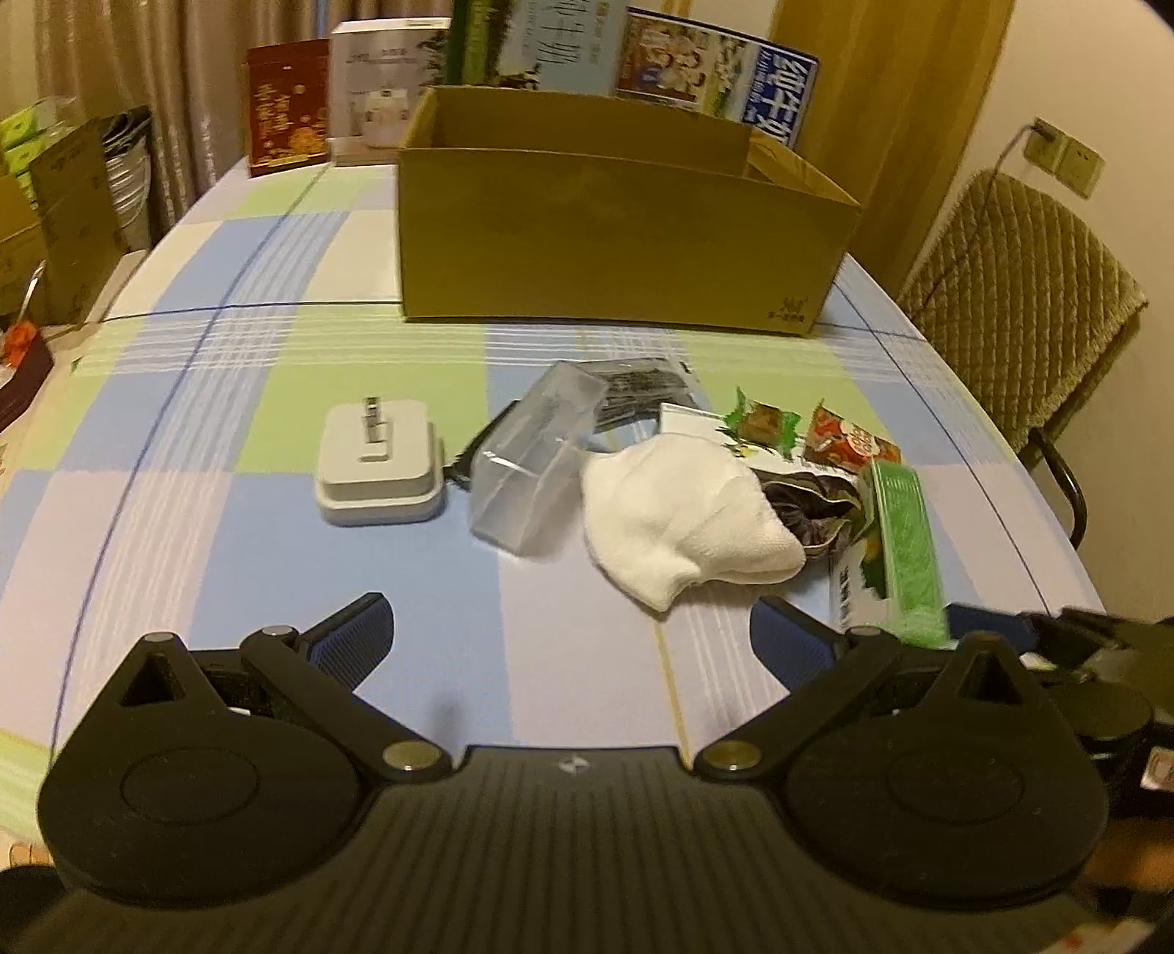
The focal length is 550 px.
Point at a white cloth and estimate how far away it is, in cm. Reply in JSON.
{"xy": [674, 511], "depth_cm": 23.6}
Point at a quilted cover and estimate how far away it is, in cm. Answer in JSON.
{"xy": [1021, 276], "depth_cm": 65.4}
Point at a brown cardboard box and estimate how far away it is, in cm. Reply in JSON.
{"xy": [536, 203], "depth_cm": 31.7}
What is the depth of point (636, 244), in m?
0.35
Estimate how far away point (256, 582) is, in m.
0.22
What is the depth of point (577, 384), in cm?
26.5
